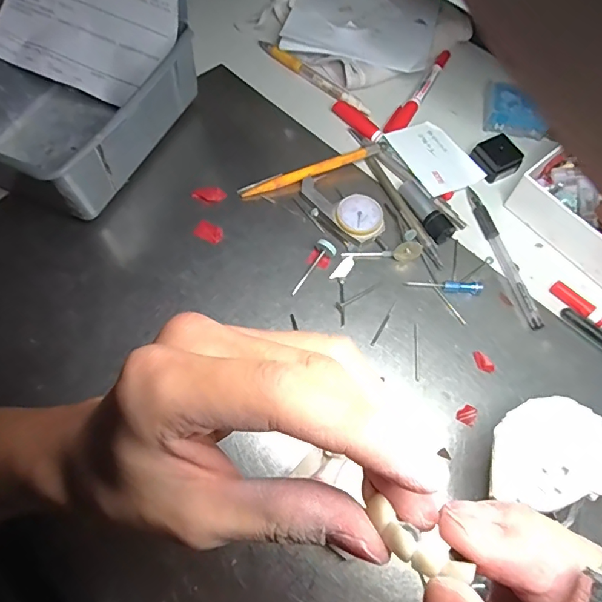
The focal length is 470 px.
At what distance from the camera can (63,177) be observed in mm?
315

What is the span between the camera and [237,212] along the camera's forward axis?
386mm

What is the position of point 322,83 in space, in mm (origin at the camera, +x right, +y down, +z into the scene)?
(21, -211, 453)

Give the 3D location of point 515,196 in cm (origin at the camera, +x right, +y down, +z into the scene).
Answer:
(18.1, -8.8, 39.2)

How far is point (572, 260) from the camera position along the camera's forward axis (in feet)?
1.239

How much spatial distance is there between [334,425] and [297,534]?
4.1cm

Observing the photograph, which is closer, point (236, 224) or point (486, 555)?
point (486, 555)

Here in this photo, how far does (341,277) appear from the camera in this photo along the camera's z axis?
36.0 centimetres

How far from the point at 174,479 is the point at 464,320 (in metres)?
0.269

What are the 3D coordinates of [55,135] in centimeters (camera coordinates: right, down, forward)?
(-21.9, -14.7, 41.6)

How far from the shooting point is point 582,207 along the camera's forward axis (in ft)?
1.237

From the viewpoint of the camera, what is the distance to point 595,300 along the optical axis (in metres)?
0.363

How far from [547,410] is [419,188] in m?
0.211

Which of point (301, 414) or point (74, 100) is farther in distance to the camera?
point (74, 100)

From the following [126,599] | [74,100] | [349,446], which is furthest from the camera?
[74,100]

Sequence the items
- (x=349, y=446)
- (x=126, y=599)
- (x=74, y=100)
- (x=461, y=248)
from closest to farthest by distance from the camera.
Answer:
1. (x=349, y=446)
2. (x=126, y=599)
3. (x=461, y=248)
4. (x=74, y=100)

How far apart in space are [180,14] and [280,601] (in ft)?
1.405

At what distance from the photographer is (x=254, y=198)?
0.392 meters

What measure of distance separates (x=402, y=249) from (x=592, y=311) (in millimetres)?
149

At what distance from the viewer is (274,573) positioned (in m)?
0.274

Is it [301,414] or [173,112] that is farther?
[173,112]

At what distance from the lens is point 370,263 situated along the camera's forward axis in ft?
1.207

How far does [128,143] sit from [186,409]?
0.299m
